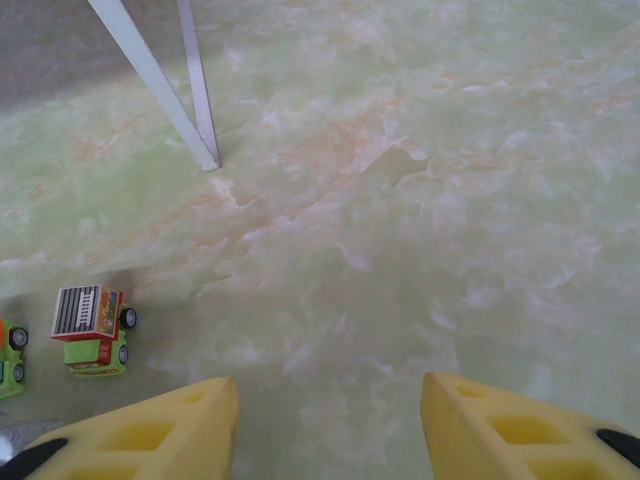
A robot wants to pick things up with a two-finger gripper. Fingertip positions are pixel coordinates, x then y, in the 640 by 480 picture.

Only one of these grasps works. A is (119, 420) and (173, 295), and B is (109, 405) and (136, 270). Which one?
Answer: B

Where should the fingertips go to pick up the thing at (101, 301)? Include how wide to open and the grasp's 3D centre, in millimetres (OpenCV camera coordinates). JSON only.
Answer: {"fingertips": [[55, 353], [158, 310]], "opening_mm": 68, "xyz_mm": [-135, 57, 241]}

